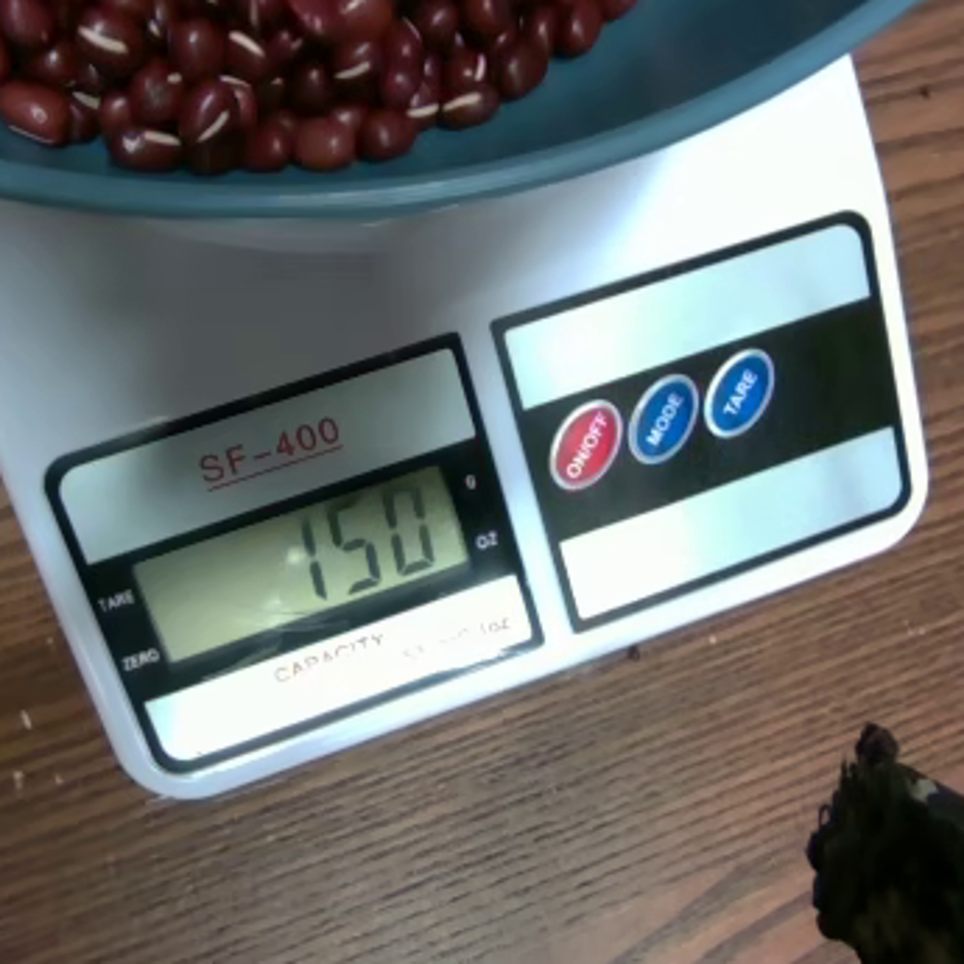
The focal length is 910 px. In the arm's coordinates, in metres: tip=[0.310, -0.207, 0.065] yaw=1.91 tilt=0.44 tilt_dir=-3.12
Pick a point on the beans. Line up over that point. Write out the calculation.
Beans: pixel (219, 43)
Going straight down, the gripper lands at: (361, 668)
Gap right in the image ≈ -0.021 m
Gap up in the image ≈ 0.083 m
Image right, in the arm's axes = (cos(yaw), sin(yaw)) = (cos(1.91), sin(1.91)) = (-0.333, 0.943)
Image up, in the arm's axes = (-sin(yaw), cos(yaw)) = (-0.943, -0.333)
Move = gap right × image right + gap up × image up = -0.021 × (-0.333, 0.943) + 0.083 × (-0.943, -0.333) = (-0.071, -0.047) m
Goal = tip + move = (0.310, -0.207) + (-0.071, -0.047) = (0.239, -0.254) m
Length of the move = √((-0.071)² + (-0.047)²) = 0.085 m
Already lined up (within 0.02 m)? 0.085 ≥ 0.02, so no
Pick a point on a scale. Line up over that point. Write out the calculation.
Scale: pixel (694, 579)
Going straight down, the gripper lands at: (361, 668)
Gap right in the image ≈ 0.059 m
Gap up in the image ≈ 0.014 m
Image right, in the arm's axes = (cos(yaw), sin(yaw)) = (cos(1.91), sin(1.91)) = (-0.333, 0.943)
Image up, in the arm's axes = (-sin(yaw), cos(yaw)) = (-0.943, -0.333)
Move = gap right × image right + gap up × image up = 0.059 × (-0.333, 0.943) + 0.014 × (-0.943, -0.333) = (-0.033, 0.051) m
Goal = tip + move = (0.310, -0.207) + (-0.033, 0.051) = (0.277, -0.156) m
Length of the move = √((-0.033)² + 0.051²) = 0.061 m
Already lined up (within 0.02 m)? 0.061 ≥ 0.02, so no
